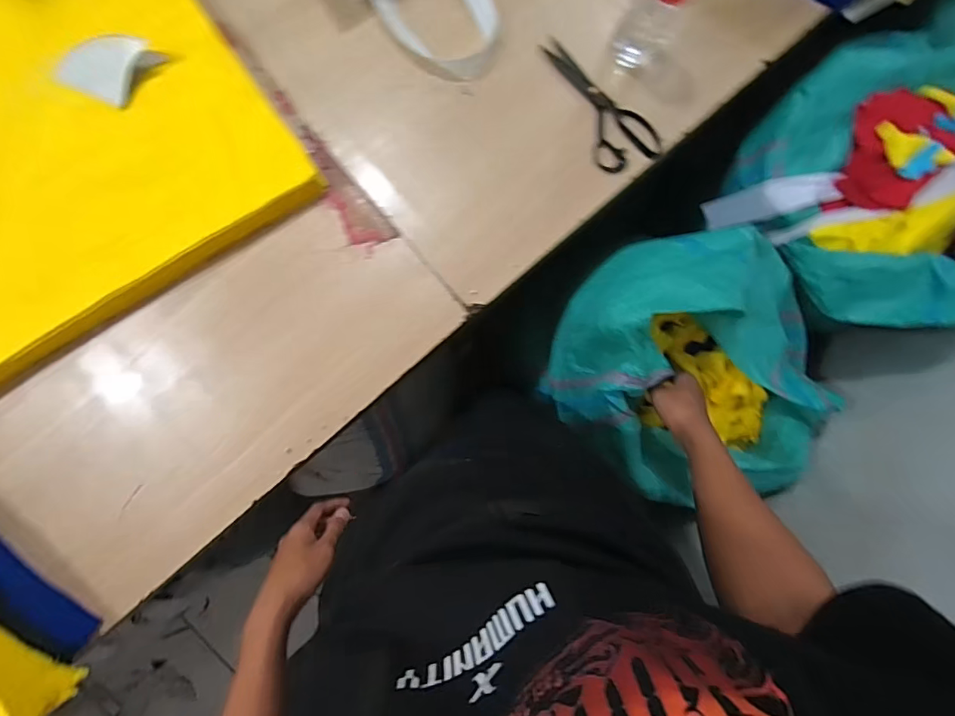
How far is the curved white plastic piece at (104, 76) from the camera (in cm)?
55.7
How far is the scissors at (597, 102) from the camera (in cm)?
67.3
